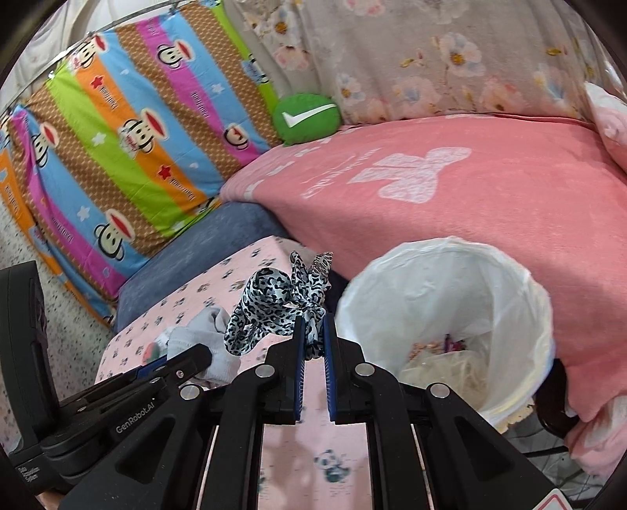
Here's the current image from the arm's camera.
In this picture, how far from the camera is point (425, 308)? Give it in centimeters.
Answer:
37.4 cm
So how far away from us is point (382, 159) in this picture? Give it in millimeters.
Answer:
559 mm
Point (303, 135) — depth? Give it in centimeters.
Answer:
112.7 cm
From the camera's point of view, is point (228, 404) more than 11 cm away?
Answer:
no
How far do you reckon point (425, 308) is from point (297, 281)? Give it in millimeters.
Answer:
309 mm
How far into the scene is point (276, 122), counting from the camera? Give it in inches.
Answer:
45.0 in
